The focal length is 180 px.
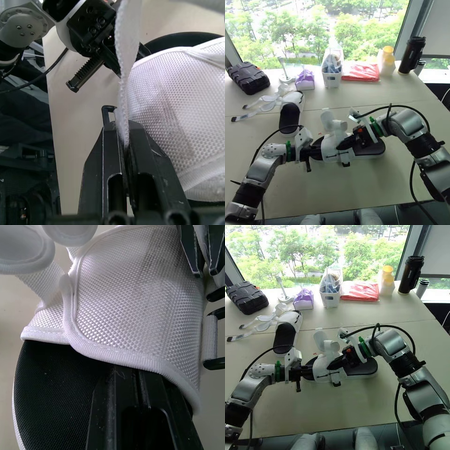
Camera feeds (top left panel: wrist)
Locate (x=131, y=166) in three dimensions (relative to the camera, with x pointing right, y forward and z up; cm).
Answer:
(0.6, 6.5, -1.9)

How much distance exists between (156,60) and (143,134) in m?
0.060

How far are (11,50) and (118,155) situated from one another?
0.778 feet

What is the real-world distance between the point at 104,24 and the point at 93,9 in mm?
16

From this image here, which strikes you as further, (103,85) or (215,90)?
(103,85)

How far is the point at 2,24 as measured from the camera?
0.198 m

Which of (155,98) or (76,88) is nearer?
(155,98)

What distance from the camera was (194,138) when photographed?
7.9 centimetres

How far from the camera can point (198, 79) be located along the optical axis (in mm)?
95

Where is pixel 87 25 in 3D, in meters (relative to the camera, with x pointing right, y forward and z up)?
(-0.022, 0.153, 0.073)

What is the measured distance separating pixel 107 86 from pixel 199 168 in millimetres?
160

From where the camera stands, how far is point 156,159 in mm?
63

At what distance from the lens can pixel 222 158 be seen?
69 mm

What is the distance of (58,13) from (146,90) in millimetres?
109

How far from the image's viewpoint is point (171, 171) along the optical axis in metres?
0.061

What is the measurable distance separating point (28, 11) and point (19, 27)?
0.025m

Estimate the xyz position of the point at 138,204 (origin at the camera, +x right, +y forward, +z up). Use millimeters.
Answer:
(9, 61, -31)

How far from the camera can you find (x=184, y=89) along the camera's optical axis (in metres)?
0.096

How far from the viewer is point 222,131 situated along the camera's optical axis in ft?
0.244

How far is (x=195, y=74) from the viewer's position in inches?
3.82

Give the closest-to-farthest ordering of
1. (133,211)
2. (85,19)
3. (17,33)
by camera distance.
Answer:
1. (133,211)
2. (85,19)
3. (17,33)

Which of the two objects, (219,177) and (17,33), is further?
(17,33)

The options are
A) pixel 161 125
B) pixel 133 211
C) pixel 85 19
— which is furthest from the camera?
pixel 85 19
